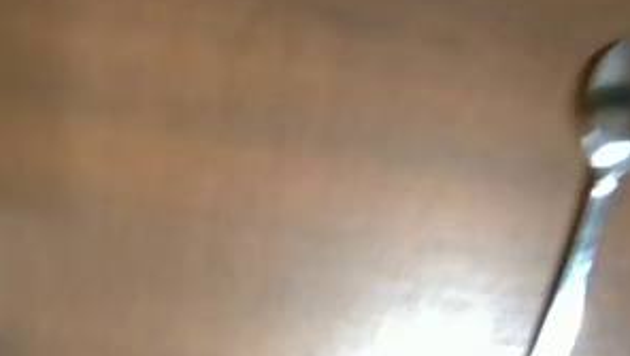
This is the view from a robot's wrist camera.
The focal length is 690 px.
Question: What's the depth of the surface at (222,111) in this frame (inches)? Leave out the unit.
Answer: 13.4

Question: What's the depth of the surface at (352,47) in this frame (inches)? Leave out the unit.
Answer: 13.2

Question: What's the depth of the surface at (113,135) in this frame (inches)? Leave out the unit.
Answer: 13.4

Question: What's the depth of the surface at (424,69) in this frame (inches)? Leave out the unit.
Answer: 13.4

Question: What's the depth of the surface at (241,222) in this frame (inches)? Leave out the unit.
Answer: 14.1

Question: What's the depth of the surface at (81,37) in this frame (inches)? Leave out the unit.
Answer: 12.8

